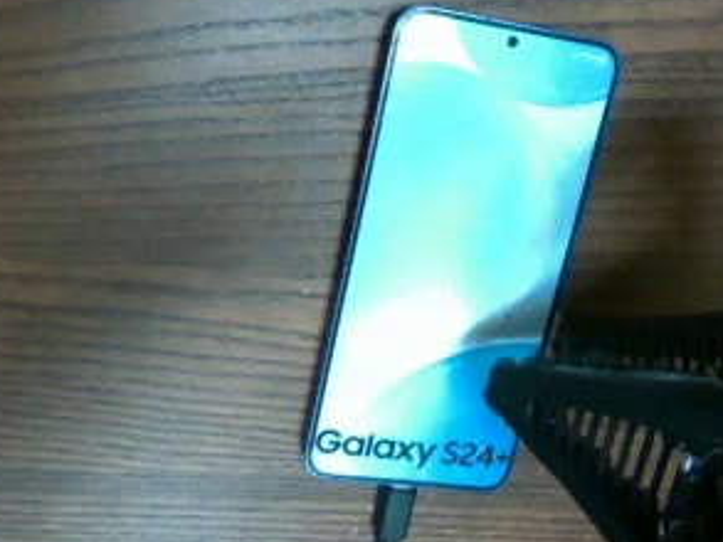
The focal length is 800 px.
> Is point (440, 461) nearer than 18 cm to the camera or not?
No
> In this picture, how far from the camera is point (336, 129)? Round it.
Roughly 25 cm
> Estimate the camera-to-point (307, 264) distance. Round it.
Roughly 26 cm
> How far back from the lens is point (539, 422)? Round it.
Roughly 25 cm
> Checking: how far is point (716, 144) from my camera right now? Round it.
Roughly 29 cm
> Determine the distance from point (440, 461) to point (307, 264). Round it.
Roughly 9 cm
